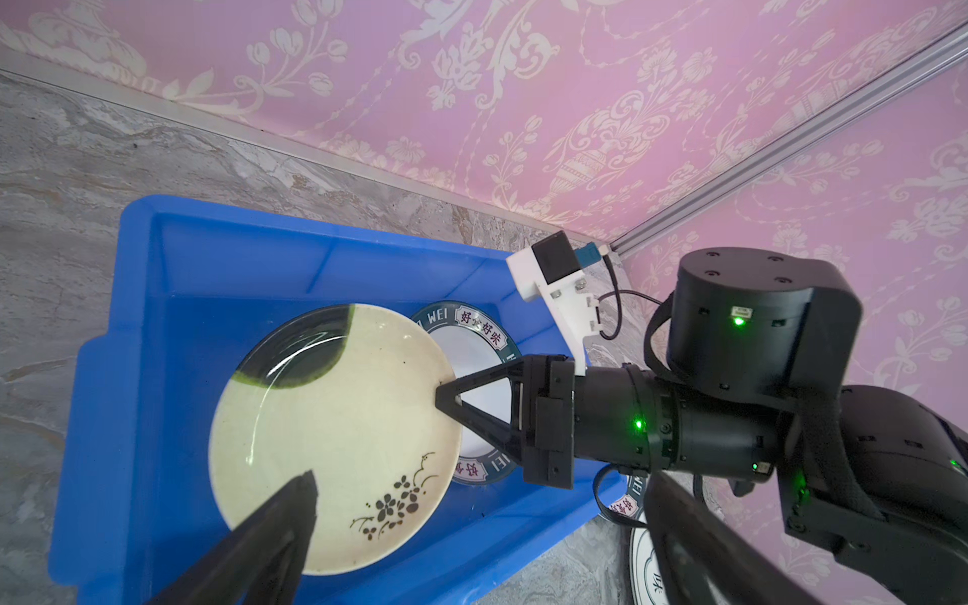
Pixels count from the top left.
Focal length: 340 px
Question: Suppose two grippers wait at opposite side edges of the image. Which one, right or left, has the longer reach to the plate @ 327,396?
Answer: Right.

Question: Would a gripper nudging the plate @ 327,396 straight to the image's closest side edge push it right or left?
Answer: Left.

